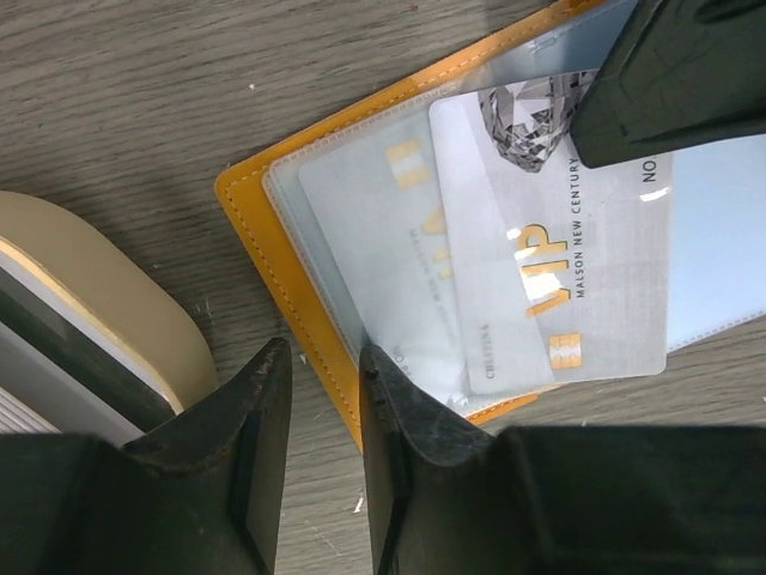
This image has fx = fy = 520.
The lateral move that lines the hand up with the card holder at (559, 42) is 0.058 meters right.
The lateral move that lines the hand up with the credit card at (559, 224) is 0.062 meters right.
In the gripper's forward direction, the gap from the tips to the card holder at (559, 42) measures 0.045 meters.
Counting only the direction the gripper points, the credit card at (559, 224) is ahead of the jaw tips by 0.018 meters.
